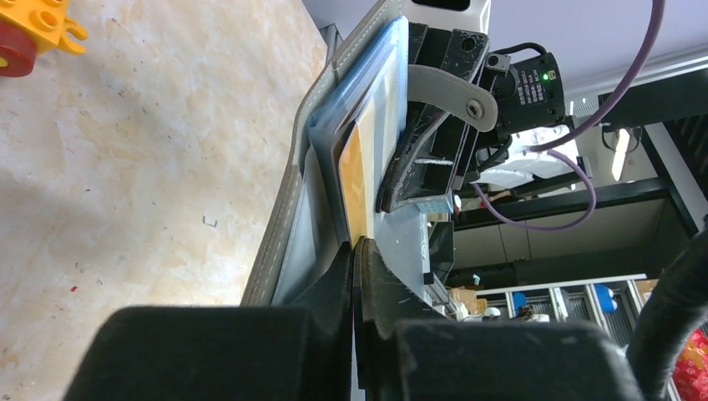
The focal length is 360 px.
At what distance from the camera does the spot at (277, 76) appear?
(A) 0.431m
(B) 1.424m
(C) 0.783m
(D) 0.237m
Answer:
A
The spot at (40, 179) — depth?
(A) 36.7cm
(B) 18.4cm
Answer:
B
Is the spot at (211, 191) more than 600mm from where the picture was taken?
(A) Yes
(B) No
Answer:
B
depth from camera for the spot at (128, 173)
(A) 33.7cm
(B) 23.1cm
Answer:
B
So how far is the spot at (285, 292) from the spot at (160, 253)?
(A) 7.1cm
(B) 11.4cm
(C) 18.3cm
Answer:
C
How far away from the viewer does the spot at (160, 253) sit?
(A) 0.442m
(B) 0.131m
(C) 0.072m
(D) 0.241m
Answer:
D
